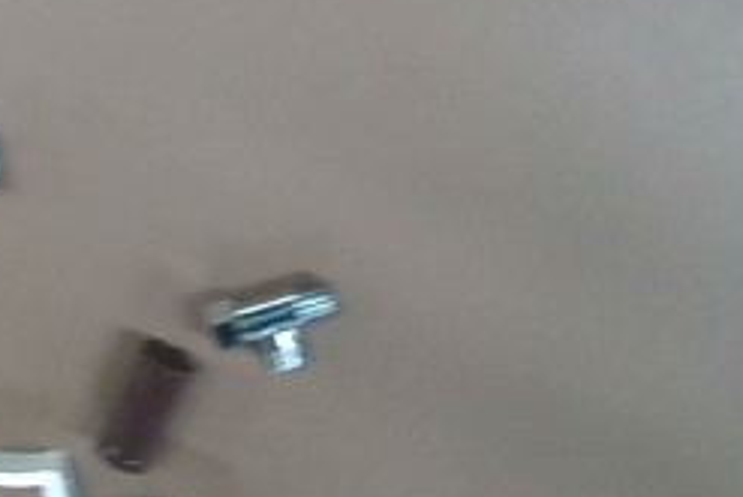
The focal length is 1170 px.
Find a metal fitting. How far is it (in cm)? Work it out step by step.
Location: (266, 314)
Edge pixels: (218, 343), (337, 310)
Apparent size = √((337 - 218)² + (343 - 310)²) = 123 px
Real size ≈ 6.0 cm
Depth = focal length · real size / apparent size = 1170 · 6.0 / 123 = 57.1 cm
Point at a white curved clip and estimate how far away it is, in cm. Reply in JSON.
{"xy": [46, 471], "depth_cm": 58.0}
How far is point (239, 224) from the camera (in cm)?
56.7
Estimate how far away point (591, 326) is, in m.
0.576
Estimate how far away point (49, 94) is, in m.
0.554
